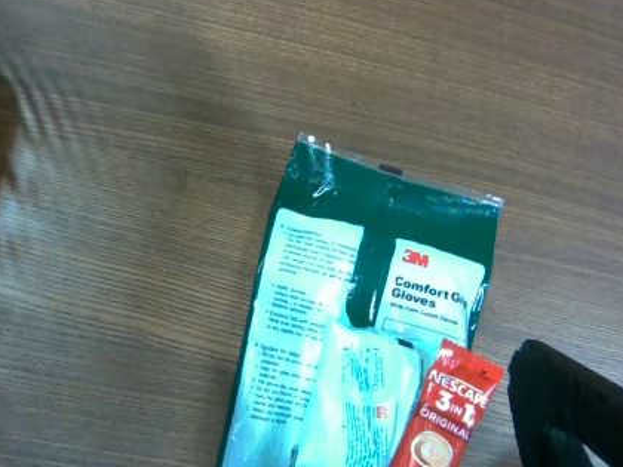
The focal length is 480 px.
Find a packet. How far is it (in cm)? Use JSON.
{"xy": [463, 377], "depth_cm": 23.3}
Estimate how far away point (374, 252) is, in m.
0.280
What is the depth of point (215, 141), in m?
0.299
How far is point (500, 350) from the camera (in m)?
0.295
